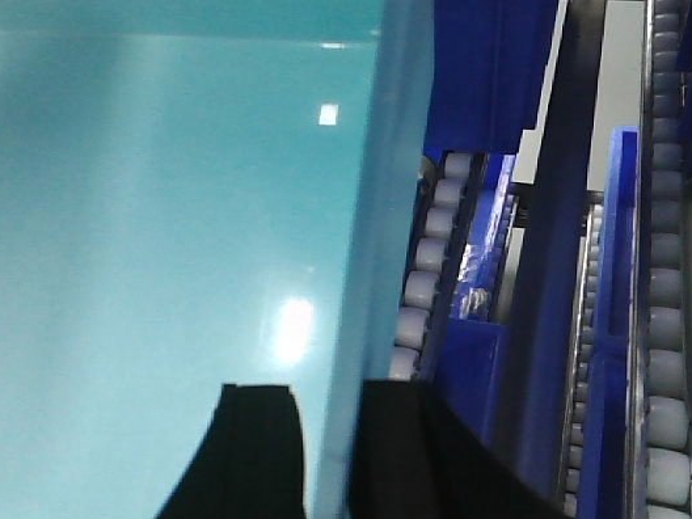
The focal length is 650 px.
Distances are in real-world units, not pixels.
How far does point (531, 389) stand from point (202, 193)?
10.62 inches

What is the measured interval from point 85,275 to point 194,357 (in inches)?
1.78

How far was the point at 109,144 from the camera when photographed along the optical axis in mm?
220

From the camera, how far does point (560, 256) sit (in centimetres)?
46.7

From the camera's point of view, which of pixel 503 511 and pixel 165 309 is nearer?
pixel 503 511

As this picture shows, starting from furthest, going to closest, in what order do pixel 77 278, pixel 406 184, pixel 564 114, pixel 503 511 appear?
pixel 564 114, pixel 77 278, pixel 406 184, pixel 503 511

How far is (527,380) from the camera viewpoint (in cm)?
41.2

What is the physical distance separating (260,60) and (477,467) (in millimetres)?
183

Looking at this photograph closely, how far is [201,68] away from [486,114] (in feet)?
1.242

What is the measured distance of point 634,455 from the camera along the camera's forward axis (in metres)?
0.419

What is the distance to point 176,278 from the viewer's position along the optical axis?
218 mm

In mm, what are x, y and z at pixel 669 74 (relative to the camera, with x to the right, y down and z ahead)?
(312, -180, 643)

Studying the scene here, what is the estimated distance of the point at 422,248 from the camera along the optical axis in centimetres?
55.0

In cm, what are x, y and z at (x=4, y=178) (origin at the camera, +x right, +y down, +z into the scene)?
(-11.9, -2.8, 22.4)

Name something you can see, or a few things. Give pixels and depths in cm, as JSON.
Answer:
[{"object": "pale blue bin", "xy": [126, 248], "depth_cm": 21.5}]

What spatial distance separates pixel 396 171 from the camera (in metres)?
0.145

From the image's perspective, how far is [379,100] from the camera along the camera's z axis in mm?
128

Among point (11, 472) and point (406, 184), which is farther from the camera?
point (11, 472)
